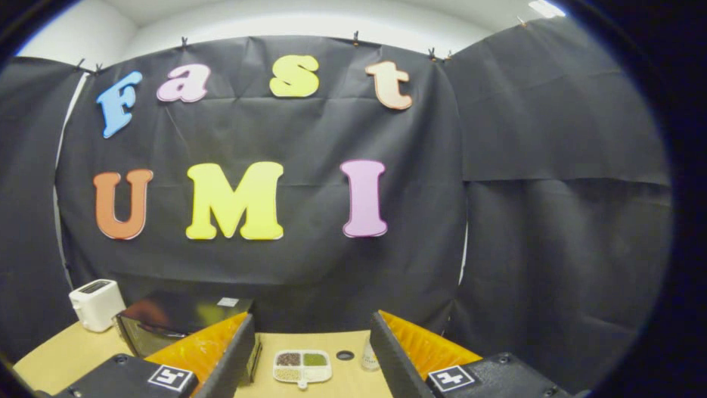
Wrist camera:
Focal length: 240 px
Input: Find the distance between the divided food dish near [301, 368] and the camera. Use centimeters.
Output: 48.9
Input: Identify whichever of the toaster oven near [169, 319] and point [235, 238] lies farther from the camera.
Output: point [235, 238]
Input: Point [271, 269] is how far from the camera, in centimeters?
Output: 78.4
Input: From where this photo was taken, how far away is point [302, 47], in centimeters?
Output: 85.1
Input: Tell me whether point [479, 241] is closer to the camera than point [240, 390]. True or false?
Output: False
